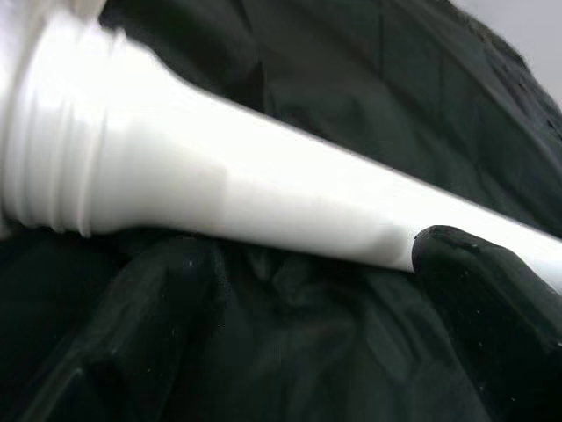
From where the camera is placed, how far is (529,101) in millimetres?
330

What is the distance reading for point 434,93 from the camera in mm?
222

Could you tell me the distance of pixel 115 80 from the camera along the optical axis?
0.234ft

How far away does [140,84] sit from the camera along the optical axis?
0.075m

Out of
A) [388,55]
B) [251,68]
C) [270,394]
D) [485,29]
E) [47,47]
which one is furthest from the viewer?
[485,29]

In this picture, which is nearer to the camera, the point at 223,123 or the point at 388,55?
the point at 223,123

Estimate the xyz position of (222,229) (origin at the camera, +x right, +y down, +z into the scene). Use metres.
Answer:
(-0.016, 0.005, 0.093)

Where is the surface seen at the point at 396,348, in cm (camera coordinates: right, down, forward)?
(3.8, 4.7, 12.2)

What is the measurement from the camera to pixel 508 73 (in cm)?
33.3

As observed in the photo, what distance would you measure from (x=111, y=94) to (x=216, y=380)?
71 millimetres

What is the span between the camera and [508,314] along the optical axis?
6.5 cm

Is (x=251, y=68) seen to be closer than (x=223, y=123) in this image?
No

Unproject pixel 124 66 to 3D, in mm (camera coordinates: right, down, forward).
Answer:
(-34, -31, 75)

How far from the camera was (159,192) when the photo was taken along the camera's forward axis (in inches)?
3.16

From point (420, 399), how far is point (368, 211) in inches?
2.58

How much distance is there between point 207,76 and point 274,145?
0.153ft

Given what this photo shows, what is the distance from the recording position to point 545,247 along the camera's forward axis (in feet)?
0.491

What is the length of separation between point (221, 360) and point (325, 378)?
0.033 m

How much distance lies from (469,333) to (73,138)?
8.8cm

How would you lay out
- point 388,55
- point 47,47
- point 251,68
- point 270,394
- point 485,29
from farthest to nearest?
point 485,29, point 388,55, point 251,68, point 270,394, point 47,47

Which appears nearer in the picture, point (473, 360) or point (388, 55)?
point (473, 360)

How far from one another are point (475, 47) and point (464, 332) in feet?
1.021

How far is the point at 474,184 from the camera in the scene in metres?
0.203
